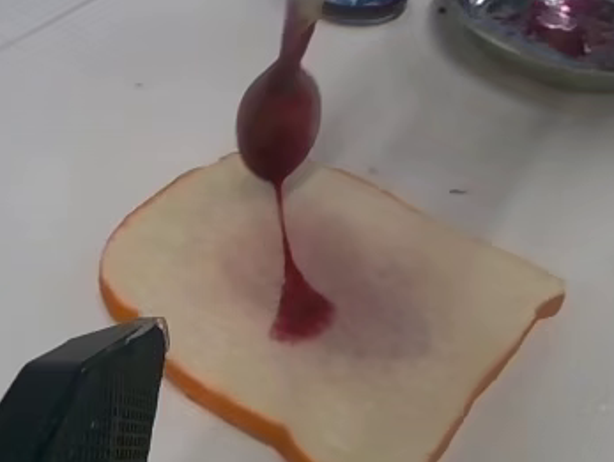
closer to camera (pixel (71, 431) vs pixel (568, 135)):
pixel (71, 431)
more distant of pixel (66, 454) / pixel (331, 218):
pixel (331, 218)
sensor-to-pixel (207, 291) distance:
22.6 centimetres
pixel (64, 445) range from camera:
6.9 centimetres
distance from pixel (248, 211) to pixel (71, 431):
18.4 centimetres
